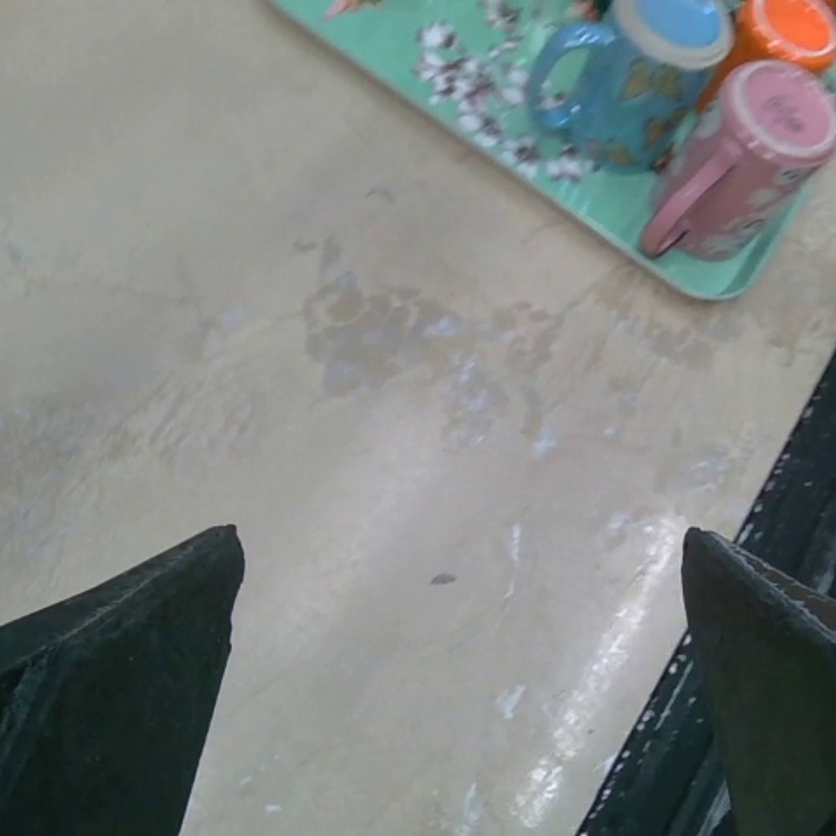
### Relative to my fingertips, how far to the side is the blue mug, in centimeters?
right by 10.9 centimetres

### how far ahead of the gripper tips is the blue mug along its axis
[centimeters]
41.8 centimetres

